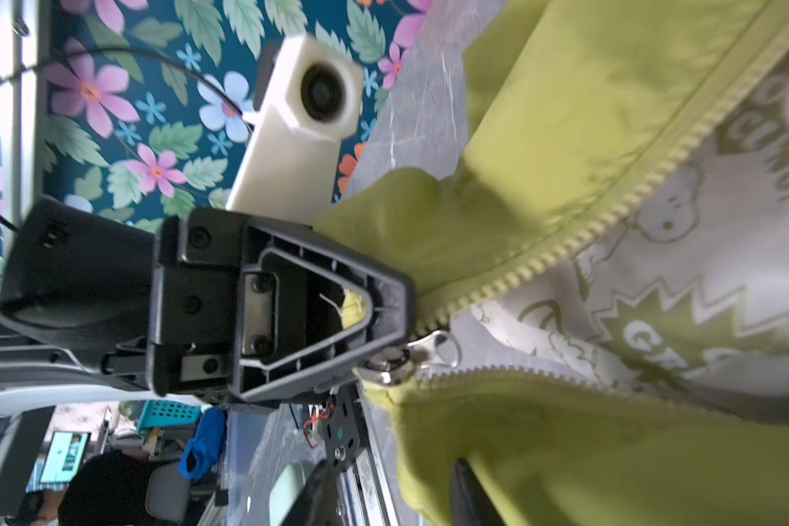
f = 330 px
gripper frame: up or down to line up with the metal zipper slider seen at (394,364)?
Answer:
up
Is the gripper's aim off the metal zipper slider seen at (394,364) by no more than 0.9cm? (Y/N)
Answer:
N
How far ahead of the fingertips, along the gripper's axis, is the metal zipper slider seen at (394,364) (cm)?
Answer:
2.0cm
